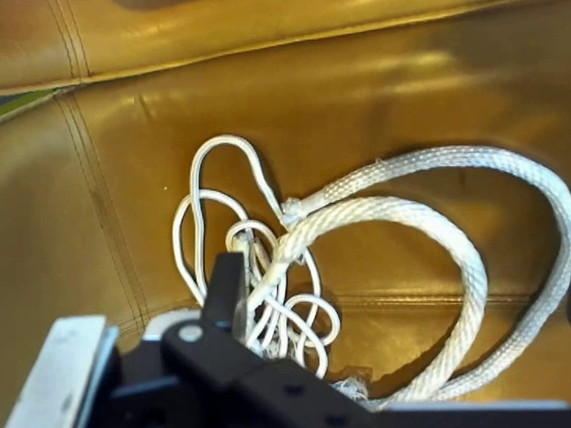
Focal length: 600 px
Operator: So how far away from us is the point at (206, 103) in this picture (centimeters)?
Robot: 43.4 cm
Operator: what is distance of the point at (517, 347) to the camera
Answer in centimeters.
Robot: 44.6 cm
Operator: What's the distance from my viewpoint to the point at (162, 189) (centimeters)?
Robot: 47.5 cm
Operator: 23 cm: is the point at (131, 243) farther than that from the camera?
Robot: yes
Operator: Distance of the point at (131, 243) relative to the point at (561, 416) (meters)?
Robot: 0.441 m
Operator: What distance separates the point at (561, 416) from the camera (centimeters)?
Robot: 9.3 cm
